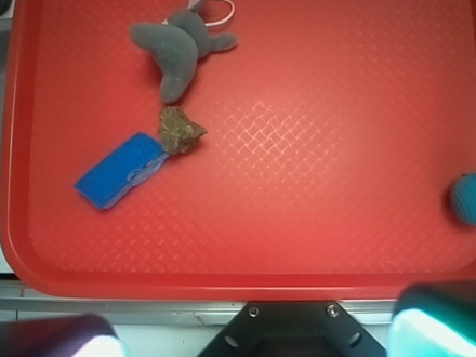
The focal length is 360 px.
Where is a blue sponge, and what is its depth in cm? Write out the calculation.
Pixel: (141, 156)
Endpoints: (88, 197), (158, 143)
Apparent size = √((158 - 88)² + (197 - 143)²) = 88 px
True size ≈ 6.7 cm
Depth = focal length × true size / apparent size = 360 × 6.7 / 88 = 27.4 cm
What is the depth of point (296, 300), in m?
0.261
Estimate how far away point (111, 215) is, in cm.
27.4
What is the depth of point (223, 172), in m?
0.278
